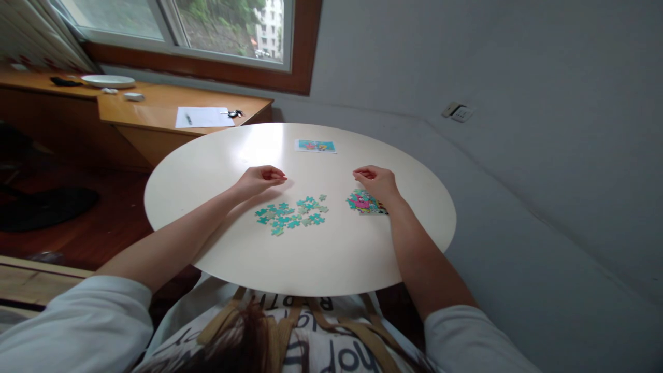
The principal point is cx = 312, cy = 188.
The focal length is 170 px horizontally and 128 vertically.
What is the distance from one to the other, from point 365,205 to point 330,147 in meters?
0.33

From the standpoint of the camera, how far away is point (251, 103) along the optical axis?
98.6 cm

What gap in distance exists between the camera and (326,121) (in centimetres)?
122.2

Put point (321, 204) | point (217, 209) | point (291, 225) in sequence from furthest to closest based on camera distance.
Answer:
point (321, 204)
point (291, 225)
point (217, 209)

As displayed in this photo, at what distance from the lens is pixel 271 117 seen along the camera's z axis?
119.4cm

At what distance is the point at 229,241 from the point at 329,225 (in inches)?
7.09

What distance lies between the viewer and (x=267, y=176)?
36.2 cm

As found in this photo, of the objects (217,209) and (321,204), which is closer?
(217,209)

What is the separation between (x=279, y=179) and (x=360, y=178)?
0.18 m

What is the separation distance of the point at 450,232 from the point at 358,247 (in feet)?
0.76

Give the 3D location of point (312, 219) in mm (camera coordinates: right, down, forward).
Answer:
(1, 83, 334)

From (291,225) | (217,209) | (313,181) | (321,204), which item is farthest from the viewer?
(313,181)

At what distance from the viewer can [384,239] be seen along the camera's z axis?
1.033ft

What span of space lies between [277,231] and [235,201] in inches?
4.11

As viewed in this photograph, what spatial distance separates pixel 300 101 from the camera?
3.839ft

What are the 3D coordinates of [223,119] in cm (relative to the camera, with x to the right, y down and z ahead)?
(-39.4, -41.2, 74.3)

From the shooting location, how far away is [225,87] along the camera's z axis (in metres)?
1.14

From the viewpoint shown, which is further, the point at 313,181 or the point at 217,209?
the point at 313,181

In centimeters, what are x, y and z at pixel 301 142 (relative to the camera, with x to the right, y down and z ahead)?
(-3.6, -22.3, 60.3)

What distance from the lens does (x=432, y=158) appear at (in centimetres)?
101.2

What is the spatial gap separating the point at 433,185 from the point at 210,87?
152.2cm

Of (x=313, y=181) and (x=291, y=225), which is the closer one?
(x=291, y=225)

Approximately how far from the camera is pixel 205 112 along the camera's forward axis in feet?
2.52
